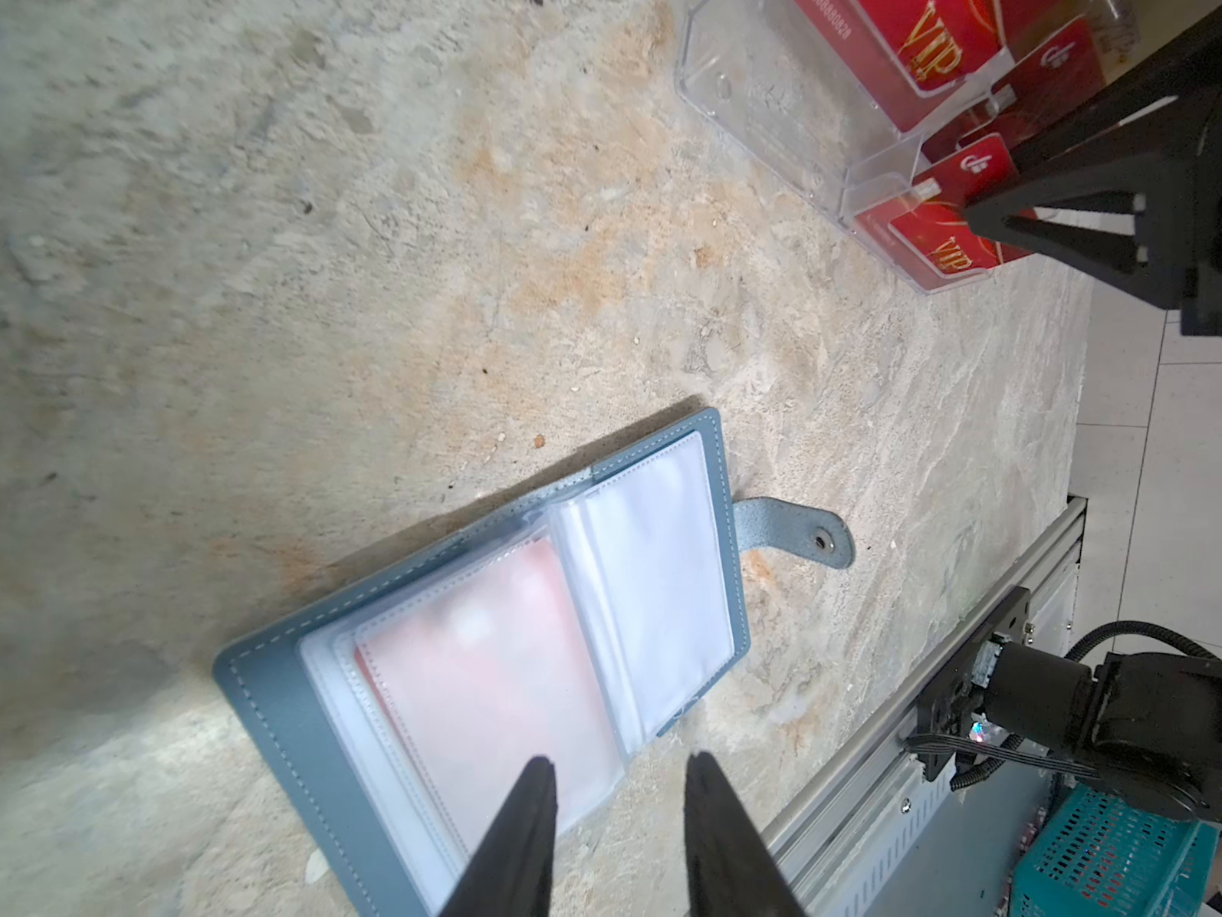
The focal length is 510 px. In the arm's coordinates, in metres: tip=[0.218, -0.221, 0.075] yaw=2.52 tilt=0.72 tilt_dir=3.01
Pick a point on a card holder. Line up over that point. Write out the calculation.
Card holder: at (550, 634)
Spot straight below the gripper: (485, 665)
Offset right in the image ~ 0.018 m
Offset up in the image ~ 0.003 m
Image right, in the arm's axes = (cos(yaw), sin(yaw)) = (cos(2.52), sin(2.52)) = (-0.813, 0.582)
Image up, in the arm's axes = (-sin(yaw), cos(yaw)) = (-0.582, -0.813)
Move = offset right * image right + offset up * image up = 0.018 * (-0.813, 0.582) + 0.003 * (-0.582, -0.813) = (-0.016, 0.008) m
New position = tip + move = (0.218, -0.221) + (-0.016, 0.008) = (0.202, -0.213) m
Length of the move = sqrt((-0.016)**2 + 0.008**2) = 0.018 m
Lined up already (within 0.02 m)? 0.018 < 0.02, so yes
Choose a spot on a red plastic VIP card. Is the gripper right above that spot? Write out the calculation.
Red plastic VIP card: at (928, 225)
Spot straight below the gripper: (485, 665)
Offset right in the image ~ 0.209 m
Offset up in the image ~ 0.140 m
Image right, in the arm's axes = (cos(yaw), sin(yaw)) = (cos(2.52), sin(2.52)) = (-0.813, 0.582)
Image up, in the arm's axes = (-sin(yaw), cos(yaw)) = (-0.582, -0.813)
Move = offset right * image right + offset up * image up = 0.209 * (-0.813, 0.582) + 0.140 * (-0.582, -0.813) = (-0.251, 0.008) m
New position = tip + move = (0.218, -0.221) + (-0.251, 0.008) = (-0.033, -0.213) m
Length of the move = sqrt((-0.251)**2 + 0.008**2) = 0.251 m
Lined up (within 0.02 m)? 0.251 >= 0.02, so no
